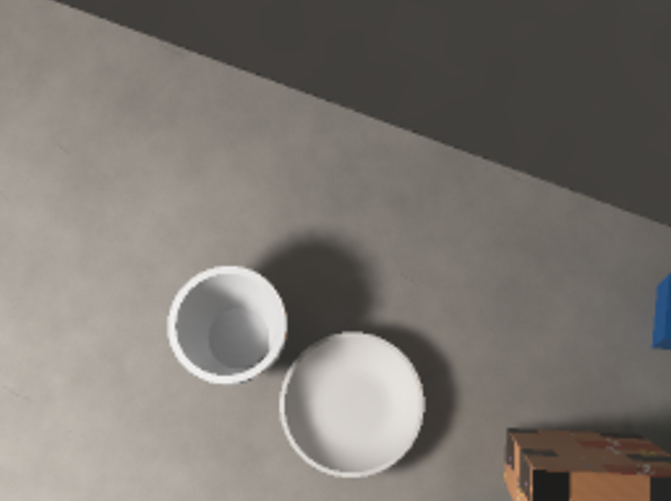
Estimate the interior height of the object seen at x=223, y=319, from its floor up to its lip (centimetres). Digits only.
6.2
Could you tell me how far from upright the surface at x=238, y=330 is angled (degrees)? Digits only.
90
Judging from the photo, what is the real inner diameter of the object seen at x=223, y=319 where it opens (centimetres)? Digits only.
6.6
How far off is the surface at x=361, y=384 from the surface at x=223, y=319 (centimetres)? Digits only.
10.6
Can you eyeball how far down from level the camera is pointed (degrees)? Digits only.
78
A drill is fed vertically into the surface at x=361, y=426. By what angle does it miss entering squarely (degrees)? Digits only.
1
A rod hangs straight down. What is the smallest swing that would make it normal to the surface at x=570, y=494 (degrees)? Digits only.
10
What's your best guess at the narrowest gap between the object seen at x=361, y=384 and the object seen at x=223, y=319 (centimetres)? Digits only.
1.1
